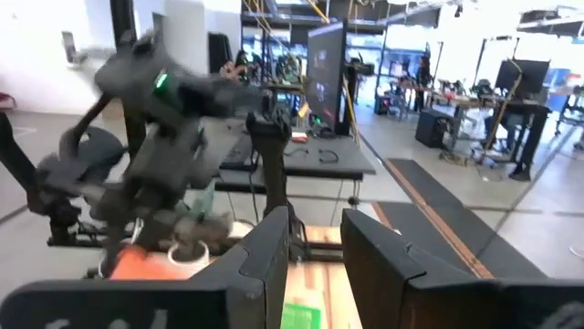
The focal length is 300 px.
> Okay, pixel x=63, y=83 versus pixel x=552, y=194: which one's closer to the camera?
Pixel x=552, y=194
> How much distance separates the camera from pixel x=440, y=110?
5.57 m
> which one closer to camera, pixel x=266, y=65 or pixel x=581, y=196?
Pixel x=581, y=196
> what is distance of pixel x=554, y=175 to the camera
4.22 m
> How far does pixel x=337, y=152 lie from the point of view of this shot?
1.33 m
